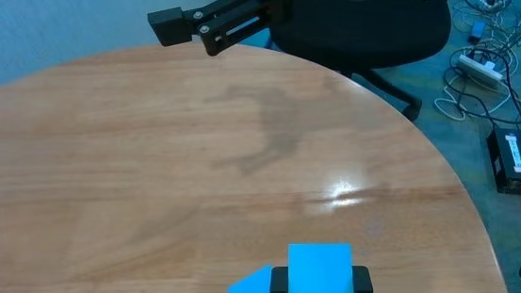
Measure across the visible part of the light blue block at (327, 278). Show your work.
Physical span ≈ 2.8 cm
Endpoints: (288, 278), (351, 278)
Span in the image = 351 − 288 = 63 px
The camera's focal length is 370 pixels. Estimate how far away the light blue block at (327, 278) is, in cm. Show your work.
Depth = focal length × physical span ÷ span in the image = 370 × 2.8 ÷ 63 = 16.4 cm
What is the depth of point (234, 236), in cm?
30.7
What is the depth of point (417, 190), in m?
0.332
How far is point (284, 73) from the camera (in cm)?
42.6
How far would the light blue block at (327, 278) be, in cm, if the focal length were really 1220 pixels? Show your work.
Depth = focal length × physical span ÷ span in the image = 1220 × 2.8 ÷ 63 = 54.2 cm
